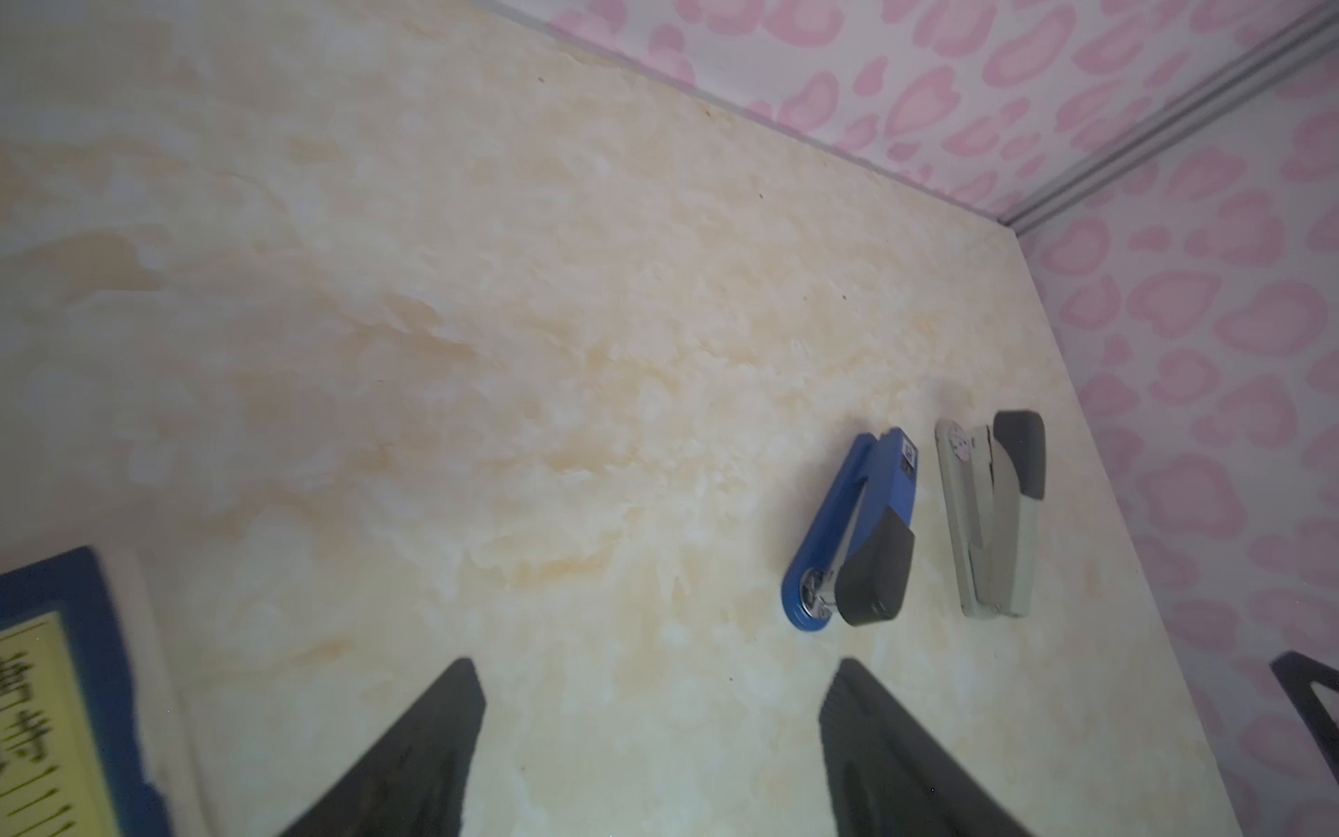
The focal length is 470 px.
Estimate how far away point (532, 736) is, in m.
0.206
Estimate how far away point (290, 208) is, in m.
0.225
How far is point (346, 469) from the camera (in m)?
0.204
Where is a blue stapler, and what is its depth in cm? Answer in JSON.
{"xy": [848, 570], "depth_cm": 25.9}
